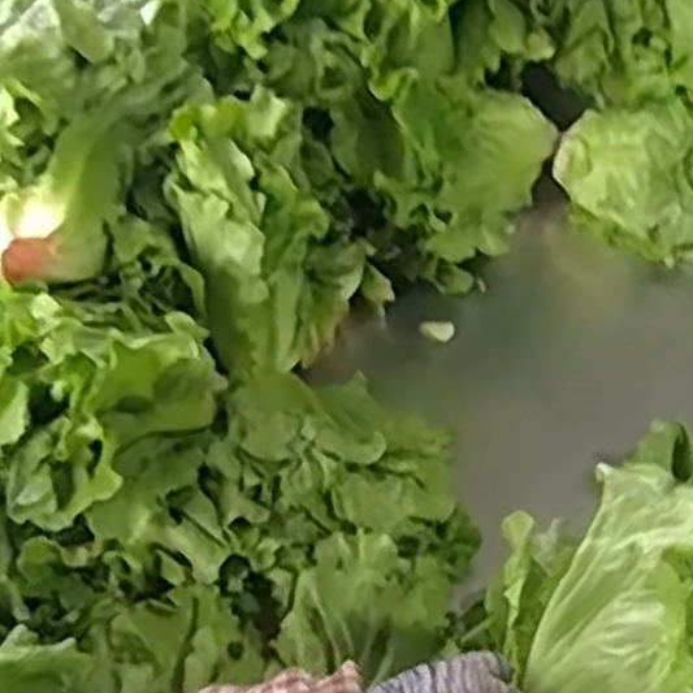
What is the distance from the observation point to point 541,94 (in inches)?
36.93

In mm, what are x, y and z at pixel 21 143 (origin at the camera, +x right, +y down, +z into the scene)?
(-186, -113, 643)

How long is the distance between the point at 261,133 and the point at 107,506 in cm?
25.4

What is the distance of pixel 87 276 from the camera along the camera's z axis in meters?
0.66

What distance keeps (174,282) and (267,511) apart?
175 mm

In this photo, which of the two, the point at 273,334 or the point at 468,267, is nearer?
the point at 273,334

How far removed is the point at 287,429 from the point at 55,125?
23.4 centimetres

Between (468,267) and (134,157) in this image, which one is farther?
(468,267)

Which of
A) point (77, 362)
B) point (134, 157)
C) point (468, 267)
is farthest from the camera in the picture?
point (468, 267)

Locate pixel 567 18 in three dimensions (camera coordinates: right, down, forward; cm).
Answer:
(18.3, -26.3, 86.8)

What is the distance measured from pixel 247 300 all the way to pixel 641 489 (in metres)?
0.35

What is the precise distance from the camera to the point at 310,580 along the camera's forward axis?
1.783 feet

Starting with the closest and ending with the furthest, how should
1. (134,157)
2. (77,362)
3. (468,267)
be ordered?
1. (77,362)
2. (134,157)
3. (468,267)

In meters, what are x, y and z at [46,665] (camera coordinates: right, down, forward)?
(-0.141, 0.151, 0.483)

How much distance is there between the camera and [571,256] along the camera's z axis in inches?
33.98

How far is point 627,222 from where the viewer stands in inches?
33.08

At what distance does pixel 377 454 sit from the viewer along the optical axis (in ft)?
2.03

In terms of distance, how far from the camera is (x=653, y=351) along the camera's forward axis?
0.79 metres

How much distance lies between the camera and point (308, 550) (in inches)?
22.84

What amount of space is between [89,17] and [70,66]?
1.21 inches

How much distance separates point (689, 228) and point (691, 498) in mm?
464

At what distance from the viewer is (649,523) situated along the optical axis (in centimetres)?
37.6

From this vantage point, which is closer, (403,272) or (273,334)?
(273,334)
